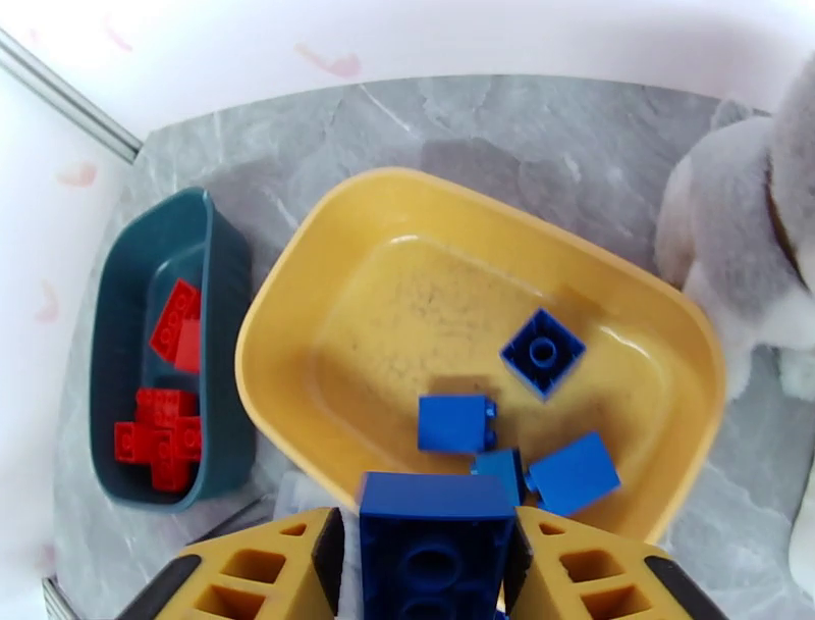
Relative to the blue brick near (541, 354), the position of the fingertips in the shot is lower.
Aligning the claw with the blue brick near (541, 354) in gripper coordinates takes 2 in right and 1 in down.
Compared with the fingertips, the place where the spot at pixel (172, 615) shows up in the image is lower.
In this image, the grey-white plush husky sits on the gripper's right.
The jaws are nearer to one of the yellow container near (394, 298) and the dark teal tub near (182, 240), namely the yellow container.
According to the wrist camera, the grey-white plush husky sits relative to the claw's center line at 2 in up.
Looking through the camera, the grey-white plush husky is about 5 in away.
